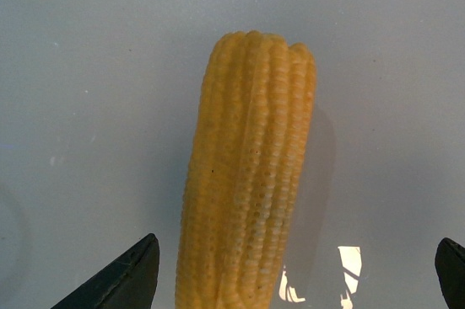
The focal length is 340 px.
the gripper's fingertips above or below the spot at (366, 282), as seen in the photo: above
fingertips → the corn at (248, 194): 3.9 cm
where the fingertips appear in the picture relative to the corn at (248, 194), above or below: below
